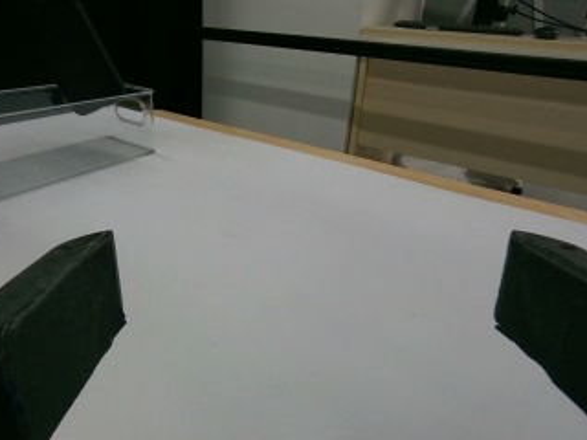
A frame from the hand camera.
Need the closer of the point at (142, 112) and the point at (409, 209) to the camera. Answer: point at (409, 209)
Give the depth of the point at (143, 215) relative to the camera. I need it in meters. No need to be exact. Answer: 0.34
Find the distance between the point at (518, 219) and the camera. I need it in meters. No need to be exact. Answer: 0.38
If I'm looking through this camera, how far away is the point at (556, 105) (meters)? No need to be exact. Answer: 1.21
